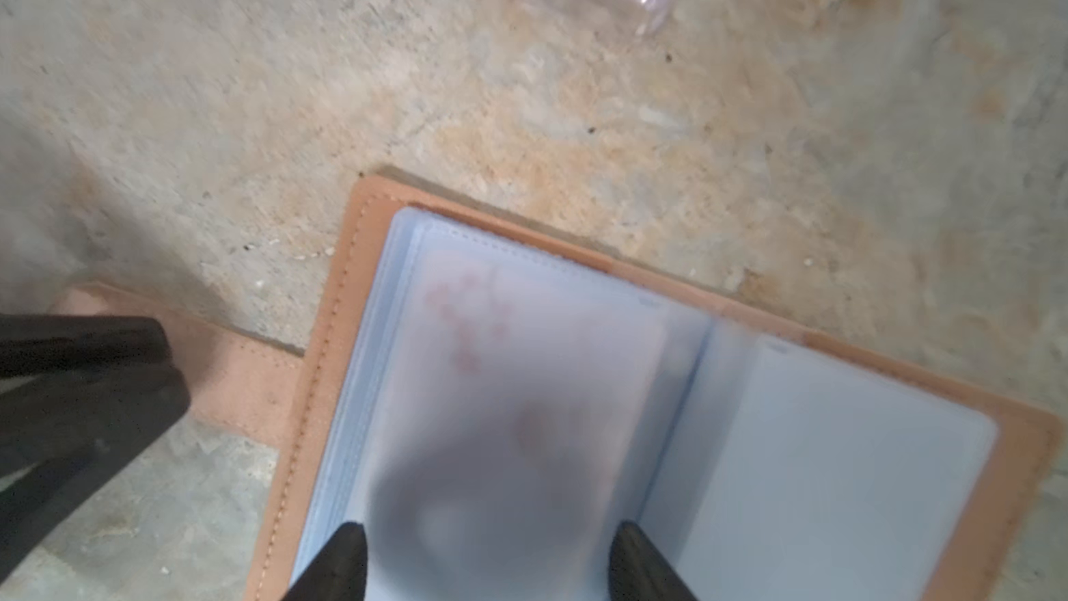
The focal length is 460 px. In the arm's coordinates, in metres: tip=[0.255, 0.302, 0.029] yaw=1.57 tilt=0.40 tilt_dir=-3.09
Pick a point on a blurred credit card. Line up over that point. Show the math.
Blurred credit card: at (528, 385)
Going straight down, the gripper lands at: (487, 508)
Gap right in the image ≈ 0.009 m
Gap up in the image ≈ 0.027 m
Image right, in the arm's axes = (cos(yaw), sin(yaw)) = (cos(1.57), sin(1.57)) = (0.001, 1.000)
Image up, in the arm's axes = (-sin(yaw), cos(yaw)) = (-1.000, 0.001)
Move = gap right * image right + gap up * image up = 0.009 * (0.001, 1.000) + 0.027 * (-1.000, 0.001) = (-0.027, 0.009) m
New position = tip + move = (0.255, 0.302) + (-0.027, 0.009) = (0.228, 0.311) m
Distance to move = sqrt((-0.027)^2 + 0.009^2) = 0.028 m
Already lined up (within 0.02 m)? 0.028 >= 0.02, so no
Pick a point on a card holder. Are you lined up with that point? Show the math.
Card holder: at (338, 298)
Going straight down, the gripper lands at: (487, 508)
Gap right in the image ≈ -0.035 m
Gap up in the image ≈ 0.046 m
Image right, in the arm's axes = (cos(yaw), sin(yaw)) = (cos(1.57), sin(1.57)) = (0.001, 1.000)
Image up, in the arm's axes = (-sin(yaw), cos(yaw)) = (-1.000, 0.001)
Move = gap right * image right + gap up * image up = -0.035 * (0.001, 1.000) + 0.046 * (-1.000, 0.001) = (-0.046, -0.035) m
New position = tip + move = (0.255, 0.302) + (-0.046, -0.035) = (0.209, 0.267) m
Distance to move = sqrt((-0.046)^2 + (-0.035)^2) = 0.058 m
Lined up (within 0.02 m)? 0.058 >= 0.02, so no
